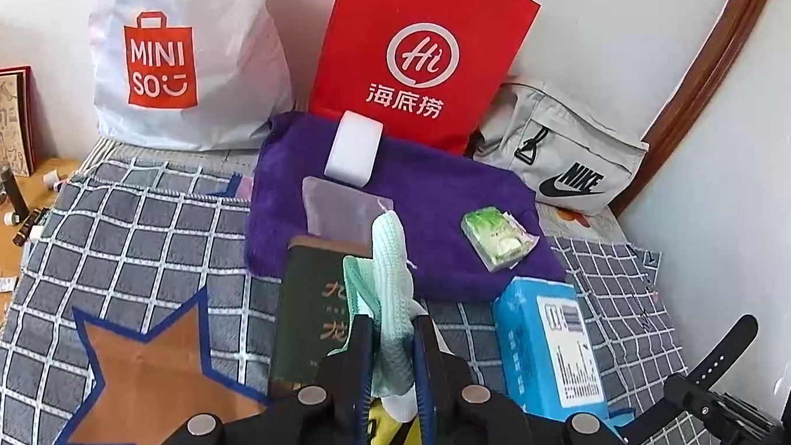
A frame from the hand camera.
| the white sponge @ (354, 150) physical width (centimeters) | 5.3 |
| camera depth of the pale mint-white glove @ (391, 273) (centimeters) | 12.2 |
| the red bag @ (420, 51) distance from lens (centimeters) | 37.7 |
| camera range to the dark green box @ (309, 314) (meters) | 0.240 |
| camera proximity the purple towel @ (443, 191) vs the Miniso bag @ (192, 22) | Miniso bag |
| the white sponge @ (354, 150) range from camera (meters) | 0.406 |
